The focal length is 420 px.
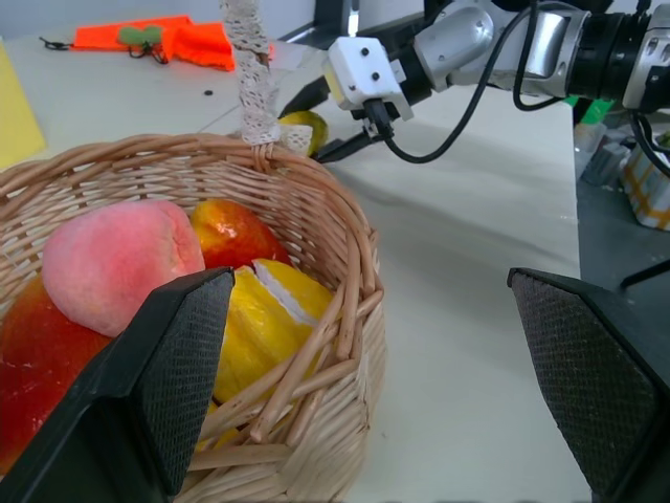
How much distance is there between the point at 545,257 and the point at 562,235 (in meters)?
0.041

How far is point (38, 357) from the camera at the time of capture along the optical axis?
0.577 ft

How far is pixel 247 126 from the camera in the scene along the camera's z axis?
216mm

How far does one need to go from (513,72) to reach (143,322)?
328 millimetres

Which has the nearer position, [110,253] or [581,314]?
[581,314]

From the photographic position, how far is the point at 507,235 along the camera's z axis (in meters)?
0.353

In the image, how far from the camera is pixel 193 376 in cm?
7.7

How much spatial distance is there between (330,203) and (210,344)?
12.3cm

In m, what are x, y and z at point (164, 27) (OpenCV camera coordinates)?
(-0.264, -0.348, 0.634)

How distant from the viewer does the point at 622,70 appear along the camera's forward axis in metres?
0.284

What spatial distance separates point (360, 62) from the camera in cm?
29.9

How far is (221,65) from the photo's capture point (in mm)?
583

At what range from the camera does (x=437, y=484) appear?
0.199 metres

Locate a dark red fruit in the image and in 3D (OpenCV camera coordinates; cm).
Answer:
[37, 351], at (-12.9, 4.3, 17.7)

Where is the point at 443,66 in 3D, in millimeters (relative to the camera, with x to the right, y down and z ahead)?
(85, -147, 325)

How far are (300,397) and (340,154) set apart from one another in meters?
0.289

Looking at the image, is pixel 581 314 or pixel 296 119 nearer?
pixel 581 314

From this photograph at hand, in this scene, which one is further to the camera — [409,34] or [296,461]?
[409,34]
